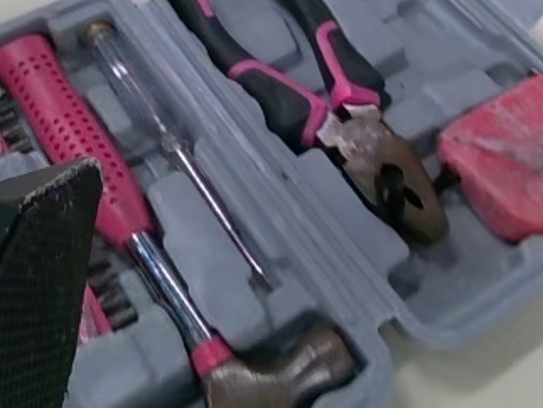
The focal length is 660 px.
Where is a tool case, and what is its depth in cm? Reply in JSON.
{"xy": [444, 31], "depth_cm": 28.0}
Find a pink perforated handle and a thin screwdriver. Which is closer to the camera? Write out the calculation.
Pink perforated handle: at (69, 130), depth ≈ 24.4 cm
Thin screwdriver: at (98, 34), depth ≈ 27.5 cm
Compare the depths: 24.4 < 27.5
Closer: pink perforated handle
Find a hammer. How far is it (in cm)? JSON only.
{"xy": [257, 405], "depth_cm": 19.4}
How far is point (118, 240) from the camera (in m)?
0.225
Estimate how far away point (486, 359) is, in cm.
21.1
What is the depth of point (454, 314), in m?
0.210
